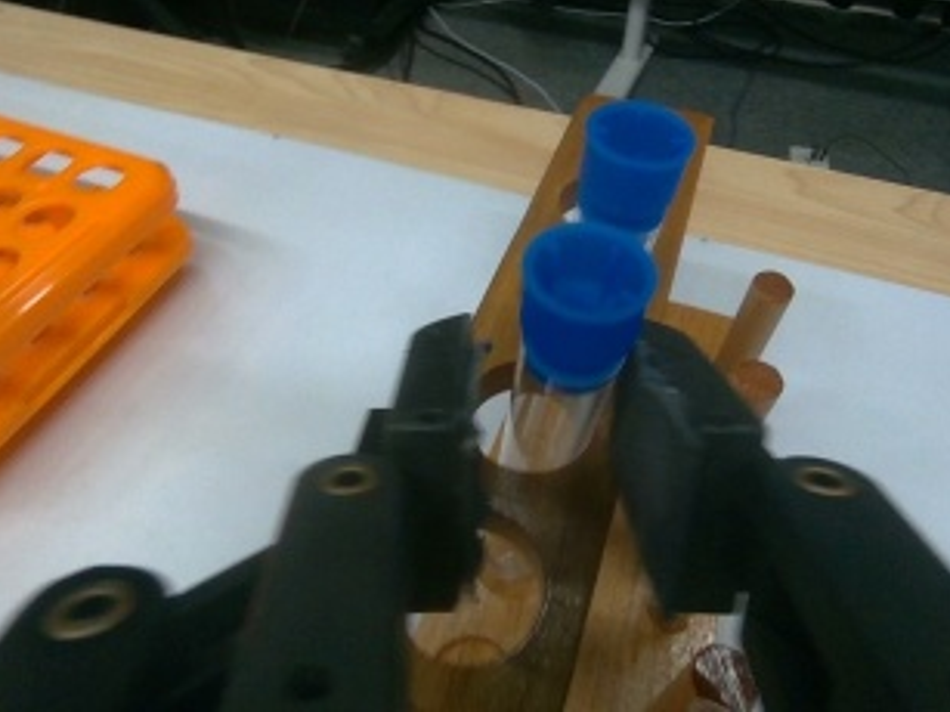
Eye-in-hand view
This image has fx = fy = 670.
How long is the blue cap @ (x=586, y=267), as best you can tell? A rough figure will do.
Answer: 2 cm
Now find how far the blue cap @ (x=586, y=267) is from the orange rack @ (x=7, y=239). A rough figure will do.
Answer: 20 cm
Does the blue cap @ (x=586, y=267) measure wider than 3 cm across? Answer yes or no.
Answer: no
